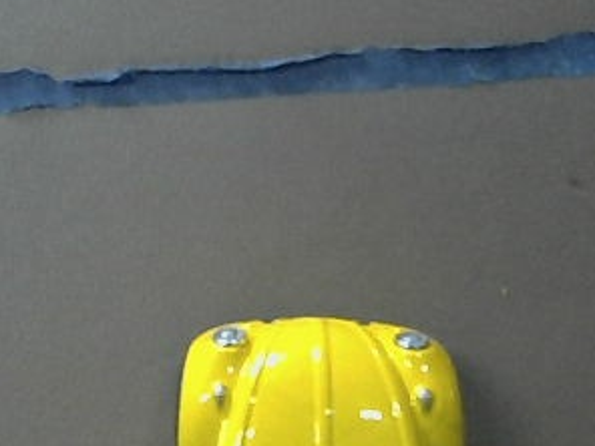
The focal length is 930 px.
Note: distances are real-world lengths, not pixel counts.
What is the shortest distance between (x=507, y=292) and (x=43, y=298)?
3.48 inches

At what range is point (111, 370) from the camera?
6.88 inches

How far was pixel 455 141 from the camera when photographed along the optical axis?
0.188 metres

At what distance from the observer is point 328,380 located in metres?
0.143

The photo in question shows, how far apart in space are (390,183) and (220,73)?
4.1 cm

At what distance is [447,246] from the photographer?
0.183m

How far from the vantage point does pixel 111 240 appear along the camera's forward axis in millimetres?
180

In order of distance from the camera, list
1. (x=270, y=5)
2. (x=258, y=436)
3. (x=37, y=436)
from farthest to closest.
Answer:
(x=270, y=5)
(x=37, y=436)
(x=258, y=436)

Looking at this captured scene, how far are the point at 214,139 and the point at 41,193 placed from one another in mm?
35

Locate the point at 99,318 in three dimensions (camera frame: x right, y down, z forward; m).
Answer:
(-0.037, 0.018, 0.176)

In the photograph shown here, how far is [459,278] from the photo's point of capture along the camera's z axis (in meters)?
0.182

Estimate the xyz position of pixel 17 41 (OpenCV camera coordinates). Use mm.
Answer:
(-57, -37, 187)

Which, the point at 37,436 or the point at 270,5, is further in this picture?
the point at 270,5

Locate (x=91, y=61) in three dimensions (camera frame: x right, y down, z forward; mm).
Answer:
(-42, -33, 187)

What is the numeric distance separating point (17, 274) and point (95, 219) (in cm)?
1.8

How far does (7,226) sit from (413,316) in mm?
80

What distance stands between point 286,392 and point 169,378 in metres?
0.040

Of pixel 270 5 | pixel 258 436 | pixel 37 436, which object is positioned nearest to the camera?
pixel 258 436

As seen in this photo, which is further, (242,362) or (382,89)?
(382,89)

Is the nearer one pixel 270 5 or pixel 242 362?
pixel 242 362

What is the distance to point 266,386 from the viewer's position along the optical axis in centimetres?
14.3

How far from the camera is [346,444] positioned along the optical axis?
13.8cm

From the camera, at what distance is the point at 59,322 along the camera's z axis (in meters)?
0.176
